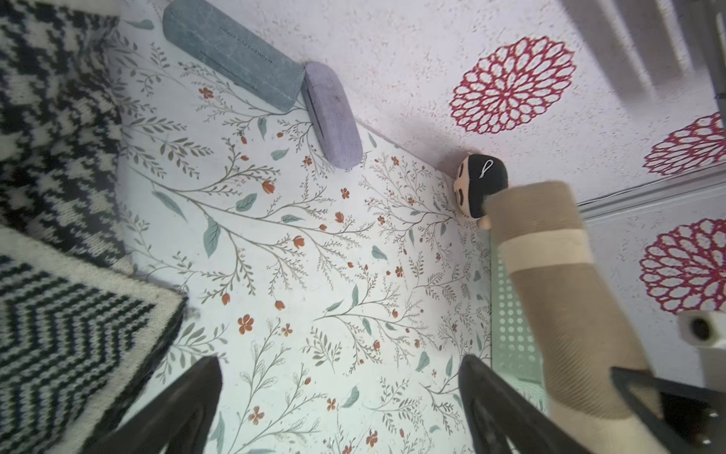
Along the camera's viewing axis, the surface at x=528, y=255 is 0.278 m out.
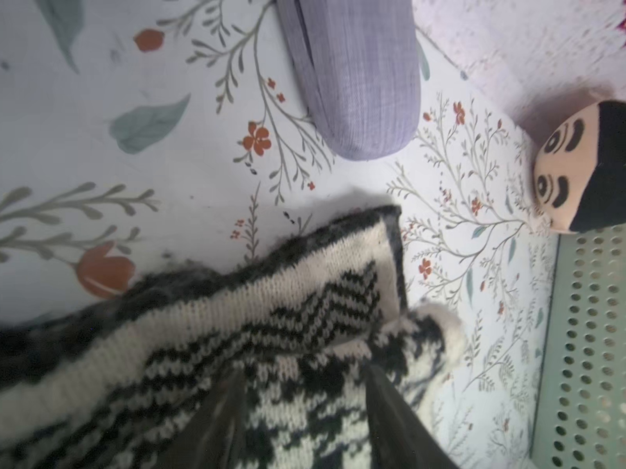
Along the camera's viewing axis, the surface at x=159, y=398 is 0.081 m out.
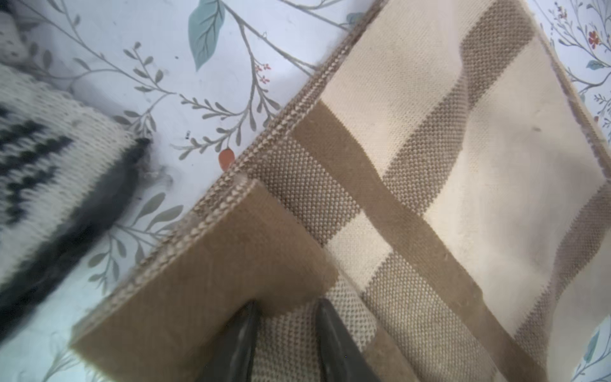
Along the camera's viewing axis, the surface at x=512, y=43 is 0.132 m out.
